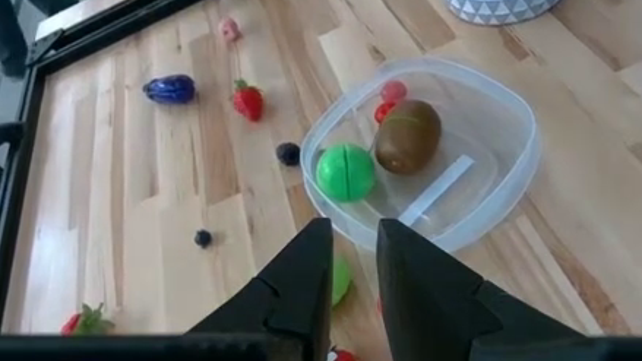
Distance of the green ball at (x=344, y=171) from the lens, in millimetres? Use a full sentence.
Along the camera's viewing axis, the green ball at (x=344, y=171) is 374mm out.
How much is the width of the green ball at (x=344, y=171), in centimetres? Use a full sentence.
To fit around the green ball at (x=344, y=171), the fingers should spread 5cm.
